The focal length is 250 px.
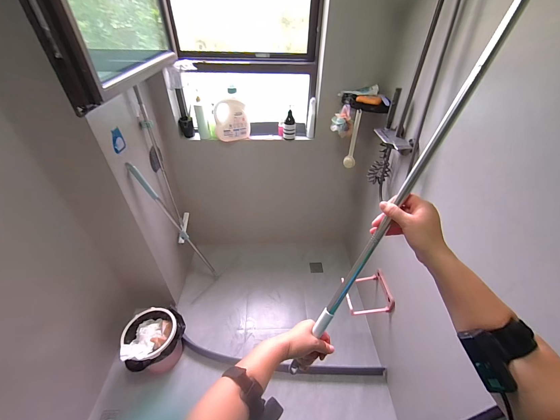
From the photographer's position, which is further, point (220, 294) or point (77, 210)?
point (220, 294)

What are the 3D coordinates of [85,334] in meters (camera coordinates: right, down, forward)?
(-0.887, 0.570, 1.159)

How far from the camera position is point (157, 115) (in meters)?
1.417

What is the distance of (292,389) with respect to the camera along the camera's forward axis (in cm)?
129.6

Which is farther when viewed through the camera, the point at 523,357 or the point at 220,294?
the point at 220,294

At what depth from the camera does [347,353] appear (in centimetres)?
154.2

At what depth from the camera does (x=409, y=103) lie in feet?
3.429

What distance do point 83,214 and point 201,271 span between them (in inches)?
39.84

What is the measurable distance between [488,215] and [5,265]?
1554 millimetres

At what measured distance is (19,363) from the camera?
88.1 cm

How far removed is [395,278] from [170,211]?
4.334 feet

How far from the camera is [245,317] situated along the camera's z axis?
1.660 m

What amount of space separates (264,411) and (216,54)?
157.4 centimetres

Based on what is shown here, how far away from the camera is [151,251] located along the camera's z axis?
136.0cm

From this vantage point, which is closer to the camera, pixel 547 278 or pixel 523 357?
pixel 523 357

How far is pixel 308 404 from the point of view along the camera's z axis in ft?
4.129

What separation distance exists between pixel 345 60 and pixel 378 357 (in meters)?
1.733

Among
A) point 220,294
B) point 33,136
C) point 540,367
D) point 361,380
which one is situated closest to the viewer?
point 540,367

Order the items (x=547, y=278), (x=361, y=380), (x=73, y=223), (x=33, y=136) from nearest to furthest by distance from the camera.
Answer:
1. (x=547, y=278)
2. (x=33, y=136)
3. (x=73, y=223)
4. (x=361, y=380)

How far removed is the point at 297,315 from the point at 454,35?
161.1cm

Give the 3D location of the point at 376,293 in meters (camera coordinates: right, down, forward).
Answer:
(0.599, 0.519, 1.530)

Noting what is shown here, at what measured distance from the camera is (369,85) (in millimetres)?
1394

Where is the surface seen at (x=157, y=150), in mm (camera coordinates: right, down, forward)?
(-669, -322, 1383)
